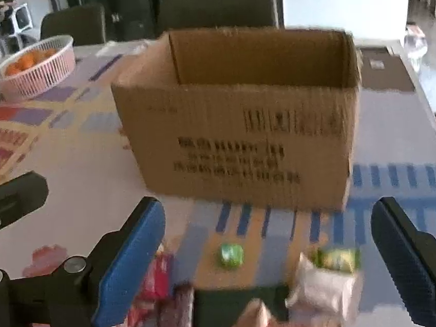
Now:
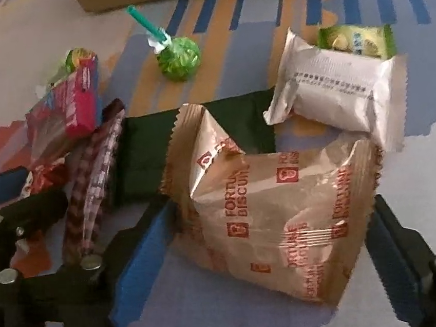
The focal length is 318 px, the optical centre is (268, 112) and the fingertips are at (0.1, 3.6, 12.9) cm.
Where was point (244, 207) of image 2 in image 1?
out of view
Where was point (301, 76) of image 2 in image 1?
[306, 286]
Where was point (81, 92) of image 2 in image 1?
[160, 274]
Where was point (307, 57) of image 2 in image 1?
[310, 274]
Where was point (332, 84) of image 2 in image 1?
[322, 289]
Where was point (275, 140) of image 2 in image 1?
[288, 314]
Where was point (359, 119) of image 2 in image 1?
[333, 307]
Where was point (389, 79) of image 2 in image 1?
[352, 286]
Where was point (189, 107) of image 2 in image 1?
[253, 302]
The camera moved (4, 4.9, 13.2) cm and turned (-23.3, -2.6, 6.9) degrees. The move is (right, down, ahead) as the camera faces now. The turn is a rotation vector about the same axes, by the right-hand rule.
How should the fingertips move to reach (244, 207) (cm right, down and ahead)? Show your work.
Match in image 1: out of view, so can't triangulate
Depth by eye ≈ 9.5 cm
Right of the camera ≈ -0.7 cm
Down from the camera ≈ 3.0 cm
Offset = (right, down, depth) - fingertips = (-0.7, 3.0, 9.5) - (0.1, 3.6, 12.9) = (-0.8, -0.6, -3.4) cm
Between the fingers? maybe
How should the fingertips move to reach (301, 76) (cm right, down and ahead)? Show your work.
Match in image 1: (306, 286)
Lens distortion: too large to triangulate
Depth by eye ≈ 13.5 cm
Right of the camera = (x - centre x) · depth / focal length = (301 - 268) · 13.5 / 318 = 1.4 cm
Down from the camera = (y - centre y) · depth / focal length = (76 - 112) · 13.5 / 318 = -1.5 cm
Offset = (right, down, depth) - fingertips = (1.4, -1.5, 13.5) - (0.1, 3.6, 12.9) = (1.3, -5.1, 0.6) cm
Between the fingers? no
